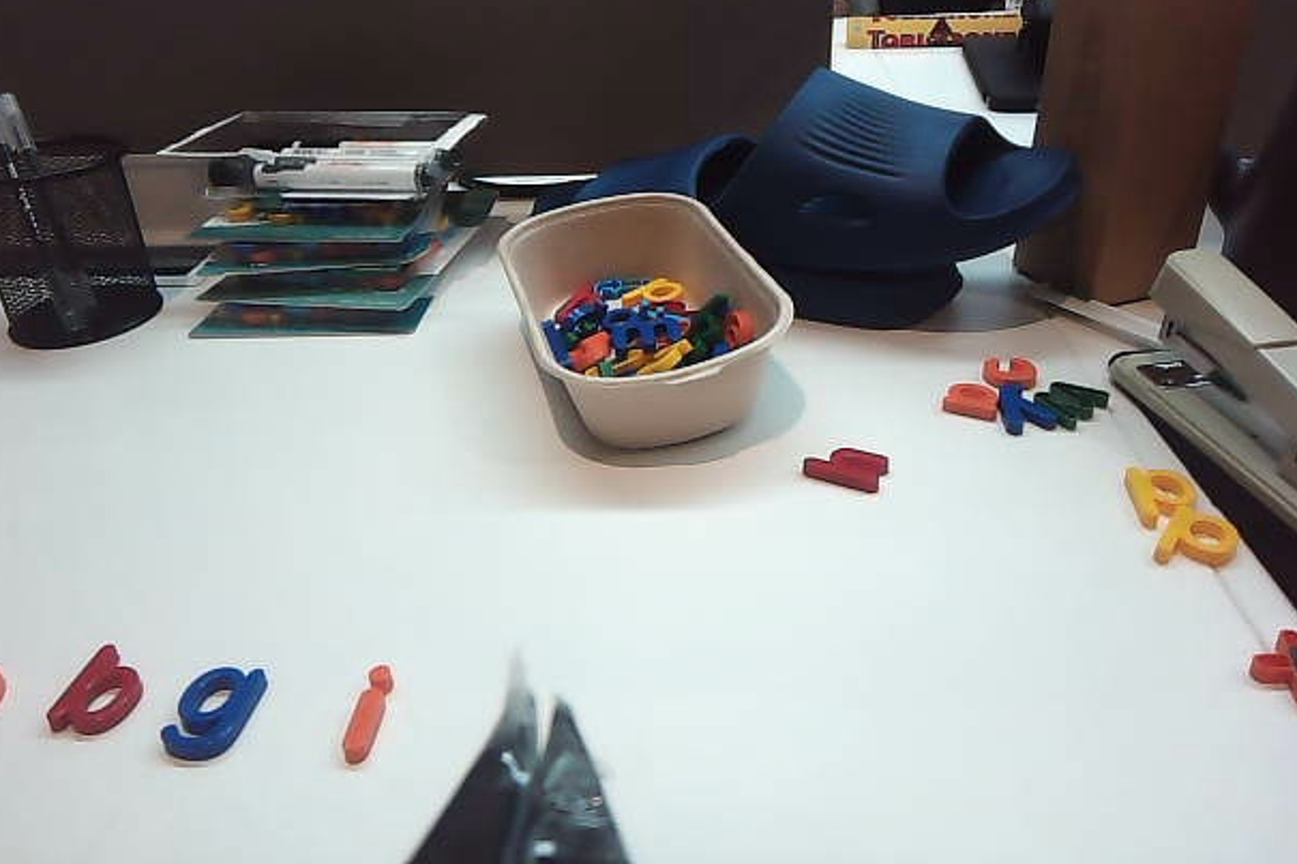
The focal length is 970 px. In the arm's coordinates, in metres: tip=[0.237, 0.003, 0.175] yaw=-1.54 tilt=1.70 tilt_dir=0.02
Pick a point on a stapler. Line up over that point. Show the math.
Stapler: pixel (1220, 339)
Where the gripper would land: below the picture
Error right in the picture ≈ 0.233 m
Error up in the picture ≈ 0.293 m
Picture right, in the arm's axes = (cos(yaw), sin(yaw)) = (cos(-1.54), sin(-1.54)) = (0.031, -1.000)
Picture up, in the arm's axes = (-sin(yaw), cos(yaw)) = (1.000, 0.031)
Move = error right * picture right + error up * picture up = 0.233 * (0.031, -1.000) + 0.293 * (1.000, 0.031) = (0.300, -0.224) m
Target = tip + move = (0.237, 0.003) + (0.300, -0.224) = (0.537, -0.221) m
Distance to move = sqrt(0.300^2 + (-0.224)^2) = 0.374 m
Lined up already (within 0.02 m)? 0.374 >= 0.02, so no
